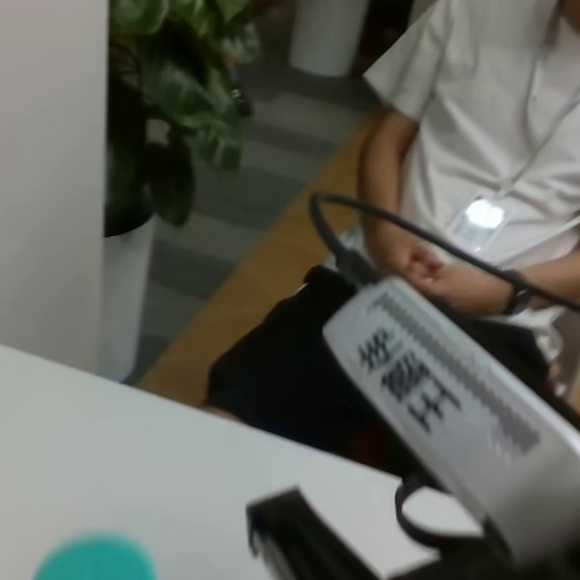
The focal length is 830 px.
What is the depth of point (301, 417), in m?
1.178
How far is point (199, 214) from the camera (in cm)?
269.7
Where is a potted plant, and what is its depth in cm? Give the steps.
Pixel: (330, 4)
Opposite edges: (294, 20), (362, 29)
Size in the image = √((362 - 294)² + (29 - 20)²) = 69 px
Physical size ≈ 34.0 cm
Depth = focal length · physical size / size in the image = 830 · 34.0 / 69 = 409.0 cm
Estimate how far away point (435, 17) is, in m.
1.398
